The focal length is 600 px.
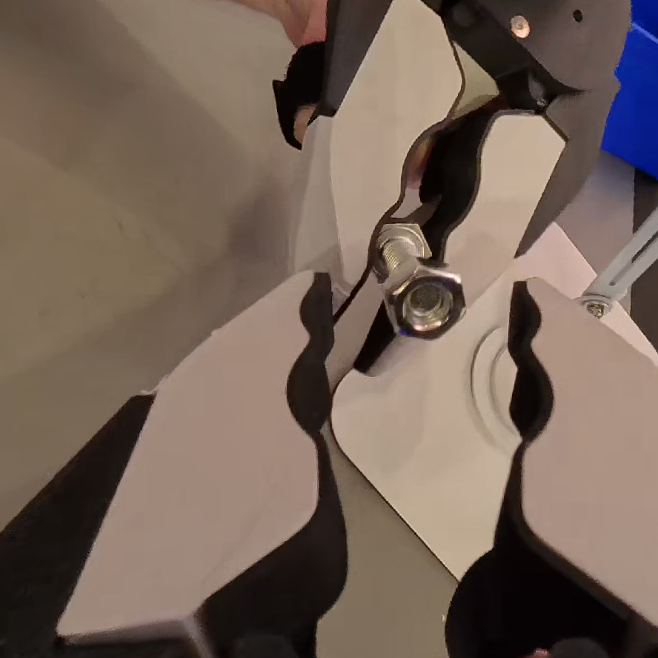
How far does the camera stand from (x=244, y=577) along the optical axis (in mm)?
68

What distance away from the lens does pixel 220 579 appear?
0.068 metres

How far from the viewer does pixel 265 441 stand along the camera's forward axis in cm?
8.5

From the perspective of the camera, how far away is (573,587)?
6.2cm

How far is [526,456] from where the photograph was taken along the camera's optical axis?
0.254ft

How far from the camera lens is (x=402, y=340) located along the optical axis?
0.523ft

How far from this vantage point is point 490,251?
0.542 feet

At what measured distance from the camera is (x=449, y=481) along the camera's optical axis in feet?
1.048

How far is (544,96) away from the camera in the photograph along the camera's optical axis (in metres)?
0.174

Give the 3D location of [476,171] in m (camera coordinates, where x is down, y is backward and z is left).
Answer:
(-0.044, -0.162, -0.043)
